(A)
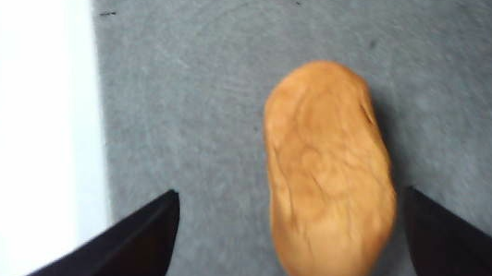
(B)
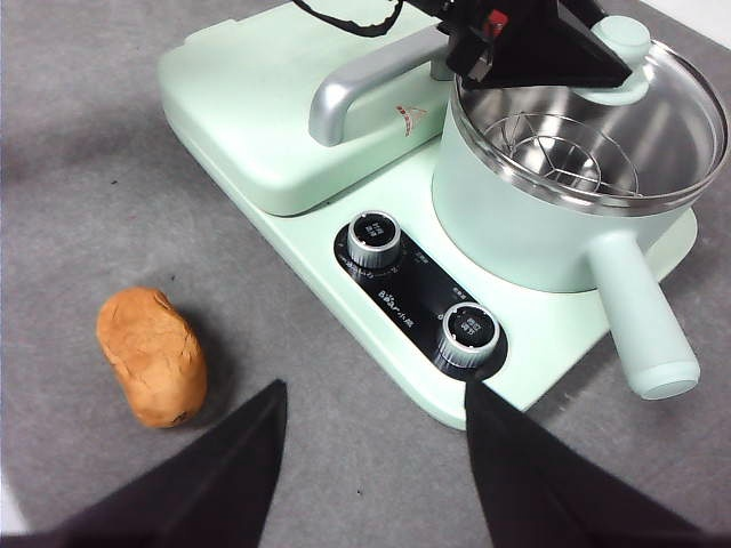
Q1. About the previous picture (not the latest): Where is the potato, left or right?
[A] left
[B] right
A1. [B] right

